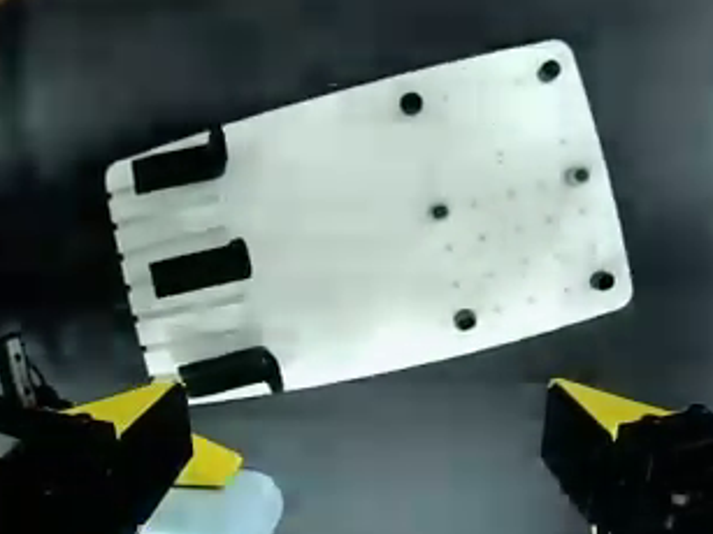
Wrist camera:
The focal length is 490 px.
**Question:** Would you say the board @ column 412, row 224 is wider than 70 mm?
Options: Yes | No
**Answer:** Yes

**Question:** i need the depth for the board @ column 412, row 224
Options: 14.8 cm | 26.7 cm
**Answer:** 26.7 cm

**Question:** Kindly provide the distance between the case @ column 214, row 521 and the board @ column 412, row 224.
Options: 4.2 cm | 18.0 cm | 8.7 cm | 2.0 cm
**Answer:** 18.0 cm

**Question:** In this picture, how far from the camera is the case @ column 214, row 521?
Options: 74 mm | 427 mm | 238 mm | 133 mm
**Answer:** 133 mm

